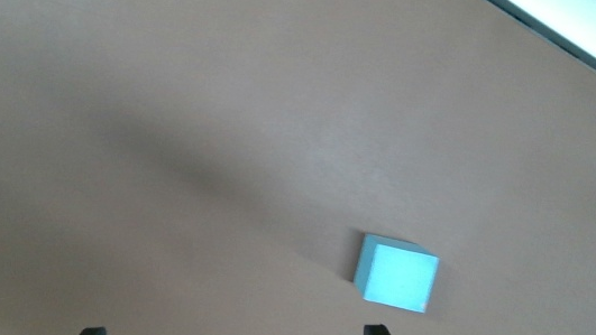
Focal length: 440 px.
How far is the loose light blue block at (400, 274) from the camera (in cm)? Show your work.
Physical span ≈ 7.8 cm
Endpoints: (357, 263), (433, 283)
Apparent span = √((433 − 357)² + (283 − 263)²) = 79 px
Depth = focal length × physical span ÷ apparent span = 440 × 7.8 ÷ 79 = 43.4 cm
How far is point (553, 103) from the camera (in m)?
0.467
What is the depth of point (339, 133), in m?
0.477
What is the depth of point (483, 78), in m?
0.468
